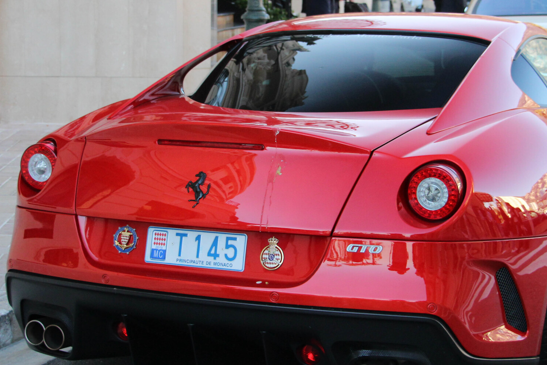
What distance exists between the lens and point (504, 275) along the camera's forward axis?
2.76 meters

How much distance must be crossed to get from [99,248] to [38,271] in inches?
10.0

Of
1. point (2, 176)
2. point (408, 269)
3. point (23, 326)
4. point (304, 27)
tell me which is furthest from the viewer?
point (2, 176)

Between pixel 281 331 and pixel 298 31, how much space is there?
62.4 inches

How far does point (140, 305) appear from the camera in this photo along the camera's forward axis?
9.40ft

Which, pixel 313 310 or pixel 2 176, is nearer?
pixel 313 310

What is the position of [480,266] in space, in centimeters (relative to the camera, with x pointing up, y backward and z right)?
(-25, -268, 61)

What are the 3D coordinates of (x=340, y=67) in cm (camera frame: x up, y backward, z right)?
(44, -350, 26)

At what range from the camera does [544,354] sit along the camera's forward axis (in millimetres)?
2962

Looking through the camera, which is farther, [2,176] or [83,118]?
[2,176]

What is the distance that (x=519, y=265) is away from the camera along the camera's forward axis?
2780 millimetres

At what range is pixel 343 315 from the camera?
2616 mm

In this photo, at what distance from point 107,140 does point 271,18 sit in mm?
13899

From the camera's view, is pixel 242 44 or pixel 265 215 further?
pixel 242 44

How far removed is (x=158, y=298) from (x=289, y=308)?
43 centimetres

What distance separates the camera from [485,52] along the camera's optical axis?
3425 millimetres

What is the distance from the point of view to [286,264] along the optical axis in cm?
272

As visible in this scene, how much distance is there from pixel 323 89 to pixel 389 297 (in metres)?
1.04

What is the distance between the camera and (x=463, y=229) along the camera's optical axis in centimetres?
265

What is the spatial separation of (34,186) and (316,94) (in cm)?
106

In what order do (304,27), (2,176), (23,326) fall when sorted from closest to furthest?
(23,326), (304,27), (2,176)

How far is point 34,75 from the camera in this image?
31.9 feet

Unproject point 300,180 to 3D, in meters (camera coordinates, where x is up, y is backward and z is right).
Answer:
(0.01, -2.75, 0.08)
